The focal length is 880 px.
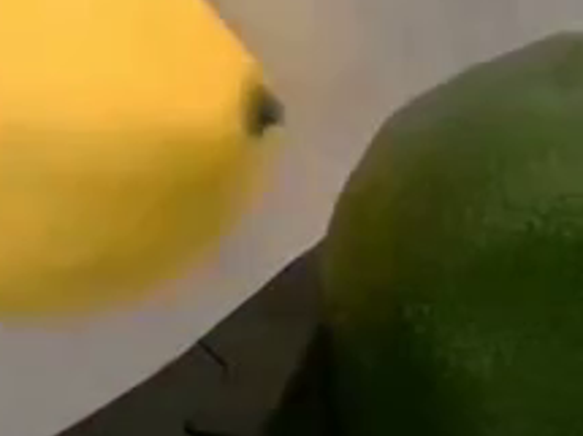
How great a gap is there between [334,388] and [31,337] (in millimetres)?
104

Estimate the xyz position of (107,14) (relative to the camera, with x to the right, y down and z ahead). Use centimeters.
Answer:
(-2.1, -2.4, 10.4)

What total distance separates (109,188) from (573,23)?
0.240 ft

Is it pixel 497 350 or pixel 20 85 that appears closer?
pixel 497 350

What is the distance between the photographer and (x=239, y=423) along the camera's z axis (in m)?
0.065

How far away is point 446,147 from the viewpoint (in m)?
0.074

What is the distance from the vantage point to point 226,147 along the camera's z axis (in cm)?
10.9

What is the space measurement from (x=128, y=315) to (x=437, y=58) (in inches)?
2.88

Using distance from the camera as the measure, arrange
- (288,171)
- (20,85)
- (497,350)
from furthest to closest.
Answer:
(288,171) → (20,85) → (497,350)

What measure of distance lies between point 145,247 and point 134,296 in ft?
0.035

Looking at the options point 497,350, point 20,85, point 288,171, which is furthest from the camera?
point 288,171

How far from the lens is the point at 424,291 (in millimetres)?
72

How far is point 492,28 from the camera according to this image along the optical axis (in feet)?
0.434

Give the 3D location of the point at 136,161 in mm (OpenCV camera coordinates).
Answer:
(-17, -7, 104)

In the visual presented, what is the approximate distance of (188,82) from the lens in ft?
0.347

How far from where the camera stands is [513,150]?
0.230 feet

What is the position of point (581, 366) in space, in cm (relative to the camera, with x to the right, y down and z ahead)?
(2.3, 1.2, 6.8)

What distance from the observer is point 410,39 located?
136mm

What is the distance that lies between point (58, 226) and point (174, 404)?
0.146 feet

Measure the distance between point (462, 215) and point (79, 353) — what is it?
116 mm

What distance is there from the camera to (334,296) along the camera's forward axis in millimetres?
80

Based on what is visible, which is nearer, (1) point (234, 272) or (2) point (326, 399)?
(2) point (326, 399)
